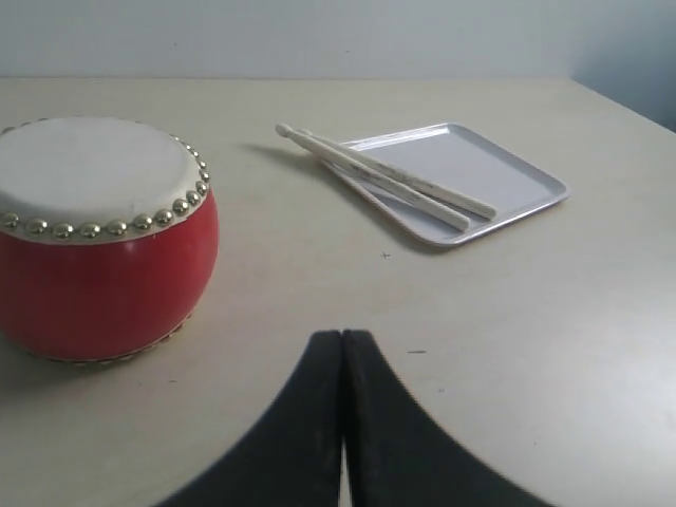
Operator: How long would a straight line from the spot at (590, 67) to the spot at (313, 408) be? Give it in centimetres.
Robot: 117.5cm.
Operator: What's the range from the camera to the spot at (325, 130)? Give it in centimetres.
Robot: 62.8cm.
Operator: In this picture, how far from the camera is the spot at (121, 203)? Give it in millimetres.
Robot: 261mm.
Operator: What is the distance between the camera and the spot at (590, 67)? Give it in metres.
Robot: 1.071m.
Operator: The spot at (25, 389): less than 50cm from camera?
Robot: Yes.
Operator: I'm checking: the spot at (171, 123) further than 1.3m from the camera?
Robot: No.
